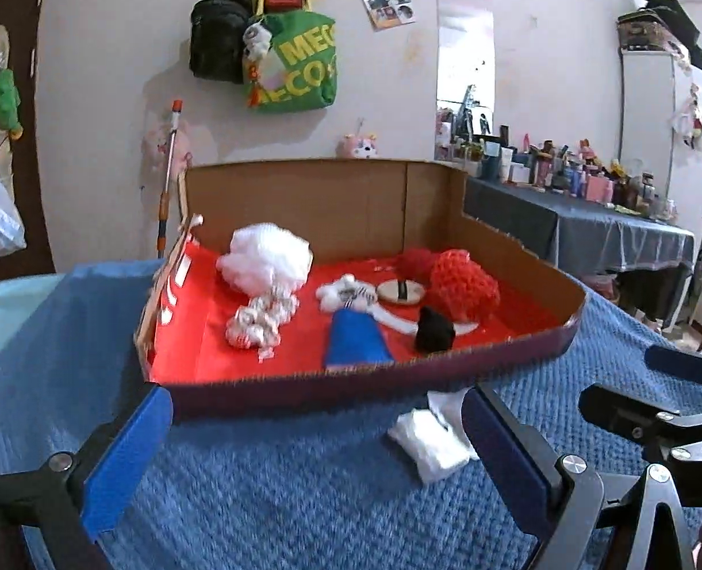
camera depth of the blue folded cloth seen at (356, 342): 11 inches
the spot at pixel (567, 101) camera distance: 56 inches
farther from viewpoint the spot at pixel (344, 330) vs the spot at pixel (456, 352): The spot at pixel (344, 330)
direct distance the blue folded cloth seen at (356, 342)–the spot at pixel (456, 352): 3 inches
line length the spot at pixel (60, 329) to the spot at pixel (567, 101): 83 inches
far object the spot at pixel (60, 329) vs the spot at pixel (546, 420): The spot at pixel (60, 329)
